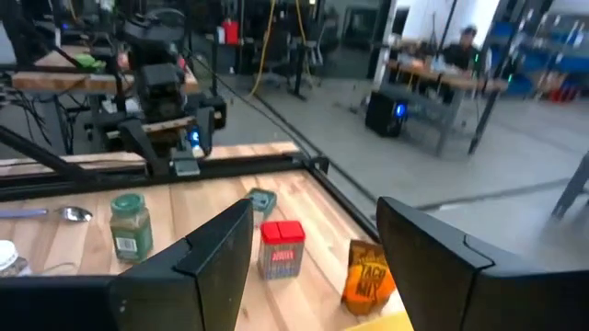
Compared with the jaws, the sachet @ (366, 275) is off to the right.
In the tool frame, the up-or-down offset from the tool line to the sachet @ (366, 275) is 23.1 cm down.
The fingertips would come level with the sachet @ (366, 275) after a forward move of 23.2 cm.
